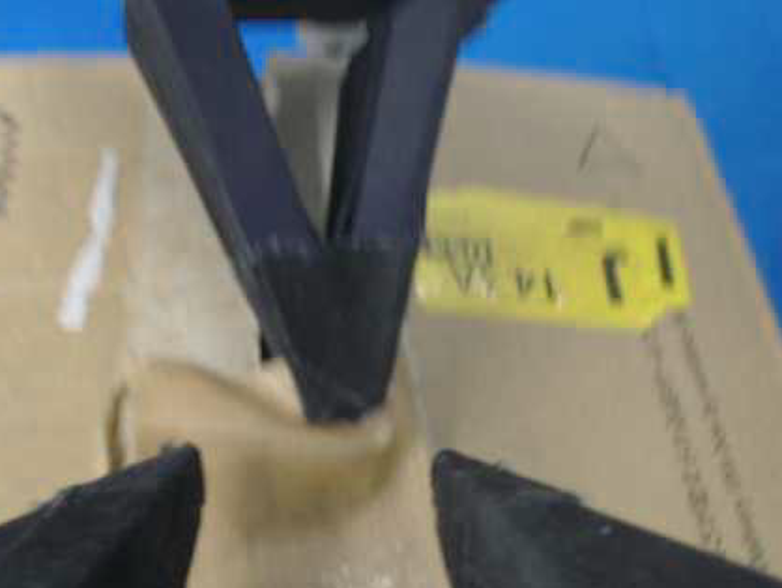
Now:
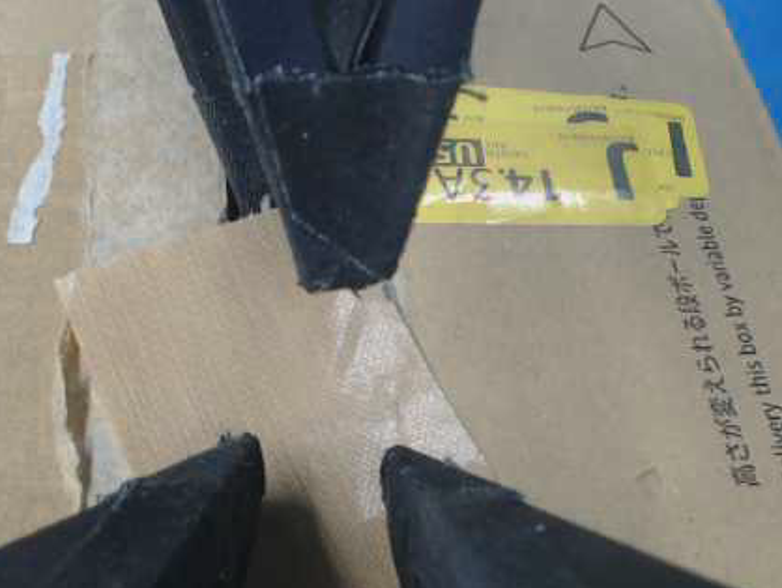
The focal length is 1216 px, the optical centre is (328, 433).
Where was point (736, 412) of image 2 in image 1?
[710, 503]
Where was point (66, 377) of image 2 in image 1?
[108, 445]
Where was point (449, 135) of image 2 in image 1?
[458, 243]
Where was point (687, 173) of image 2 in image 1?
[671, 284]
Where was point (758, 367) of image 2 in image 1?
[730, 464]
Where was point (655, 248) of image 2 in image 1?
[642, 351]
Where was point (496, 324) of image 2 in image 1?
[496, 417]
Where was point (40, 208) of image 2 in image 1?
[89, 293]
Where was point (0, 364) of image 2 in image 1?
[52, 440]
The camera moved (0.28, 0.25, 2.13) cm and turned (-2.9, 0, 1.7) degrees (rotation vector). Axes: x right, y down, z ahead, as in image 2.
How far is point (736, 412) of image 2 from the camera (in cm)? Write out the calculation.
Same point in image 1: (710, 503)
Lens distortion: small
Without the rotation = (710, 503) rotated by (2.9, 0, -1.7) degrees = (710, 430)
Disparity in x = 710 - 736 = -26 px
Pixels from centre = 710 - 328 = 382 px
Depth = (focal length * move right - pixels from centre * move ahead) / disparity = (1216 * 0.28 - 382 * 2.13) / (-26) = (340.48 - 813.66) / (-26) = -473.18 / (-26) = 18.2 cm
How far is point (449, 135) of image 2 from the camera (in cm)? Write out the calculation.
Same point in image 1: (458, 243)
Lens distortion: small
Without the rotation = (458, 243) rotated by (2.9, 0, -1.7) degrees = (453, 176)
Disparity in y = 176 - 135 = 41 px
Pixels from centre = 176 - 433 = -257 px
Depth = (focal length * move down - pixels from centre * move ahead) / disparity = (1216 * 0.25 - (-257) * 2.13) / 41 = (304 - (-547.41)) / 41 = 851.41 / 41 = 20.8 cm
